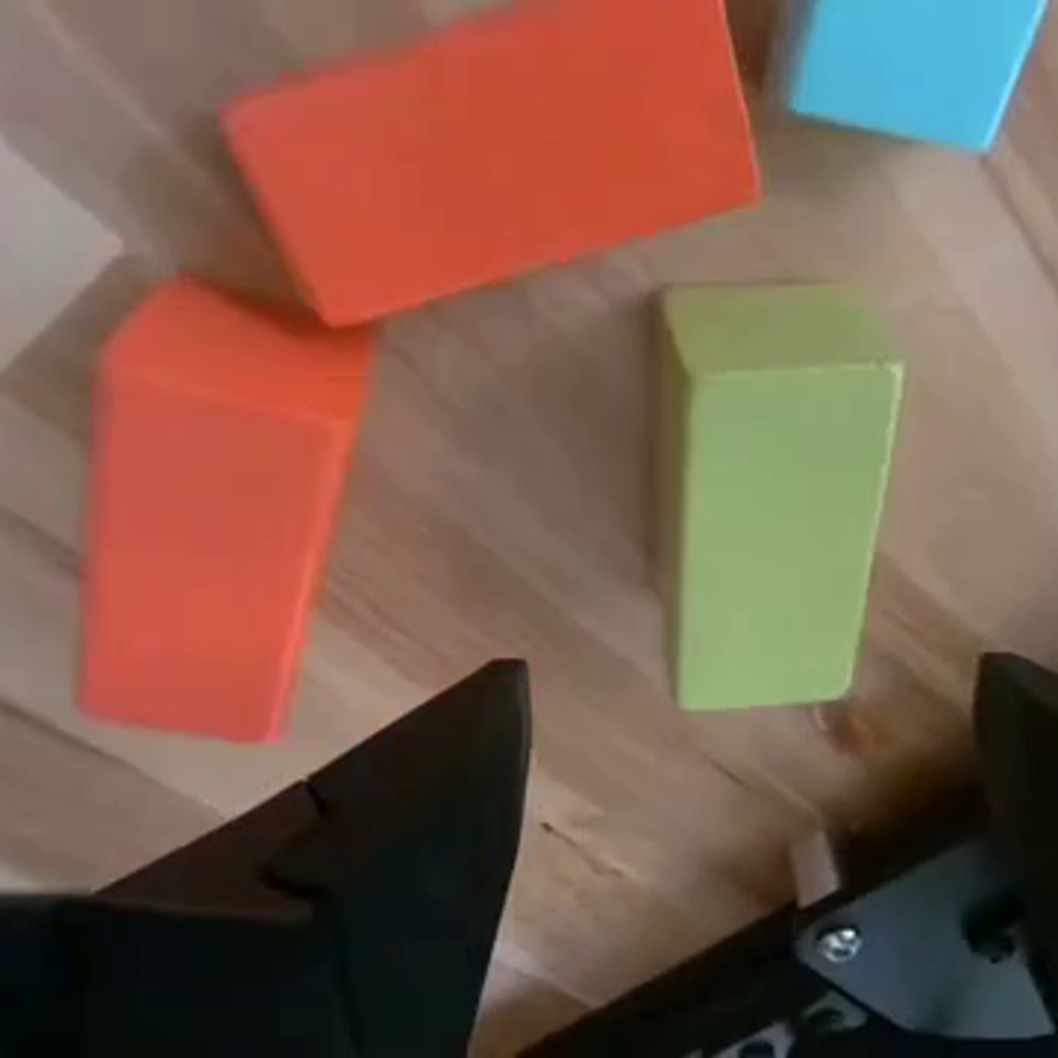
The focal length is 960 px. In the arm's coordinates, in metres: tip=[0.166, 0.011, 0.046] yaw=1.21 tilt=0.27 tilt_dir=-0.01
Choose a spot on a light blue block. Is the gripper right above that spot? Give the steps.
Light blue block: pixel (900, 69)
Where the gripper would land: (730, 537)
Offset right in the picture: about 0.021 m
Offset up in the picture: about 0.057 m
Picture right, in the arm's axes = (cos(yaw), sin(yaw)) = (cos(1.21), sin(1.21)) = (0.353, 0.936)
Picture up, in the arm's axes = (-sin(yaw), cos(yaw)) = (-0.936, 0.353)
Move = offset right * picture right + offset up * picture up = 0.021 * (0.353, 0.936) + 0.057 * (-0.936, 0.353) = (-0.046, 0.040) m
Goal = tip + move = (0.166, 0.011) + (-0.046, 0.040) = (0.120, 0.051) m
Distance to move = sqrt((-0.046)^2 + 0.040^2) = 0.061 m
Lined up (within 0.02 m)? 0.061 >= 0.02, so no
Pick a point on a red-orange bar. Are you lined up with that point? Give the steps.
Red-orange bar: pixel (533, 136)
Where the gripper would land: (730, 537)
Offset right in the picture: about -0.024 m
Offset up in the picture: about 0.051 m
Picture right, in the arm's axes = (cos(yaw), sin(yaw)) = (cos(1.21), sin(1.21)) = (0.353, 0.936)
Picture up, in the arm's axes = (-sin(yaw), cos(yaw)) = (-0.936, 0.353)
Move = offset right * picture right + offset up * picture up = -0.024 * (0.353, 0.936) + 0.051 * (-0.936, 0.353) = (-0.056, -0.004) m
Goal = tip + move = (0.166, 0.011) + (-0.056, -0.004) = (0.110, 0.007) m
Distance to move = sqrt((-0.056)^2 + (-0.004)^2) = 0.056 m
Lined up (within 0.02 m)? 0.056 >= 0.02, so no
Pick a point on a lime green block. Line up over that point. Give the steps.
Lime green block: pixel (783, 365)
Where the gripper would land: (730, 537)
Offset right in the picture: about 0.007 m
Offset up in the picture: about 0.025 m
Picture right, in the arm's axes = (cos(yaw), sin(yaw)) = (cos(1.21), sin(1.21)) = (0.353, 0.936)
Picture up, in the arm's axes = (-sin(yaw), cos(yaw)) = (-0.936, 0.353)
Move = offset right * picture right + offset up * picture up = 0.007 * (0.353, 0.936) + 0.025 * (-0.936, 0.353) = (-0.021, 0.015) m
Goal = tip + move = (0.166, 0.011) + (-0.021, 0.015) = (0.145, 0.026) m
Distance to move = sqrt((-0.021)^2 + 0.015^2) = 0.026 m
Lined up before the move (within 0.02 m)? 0.026 >= 0.02, so no
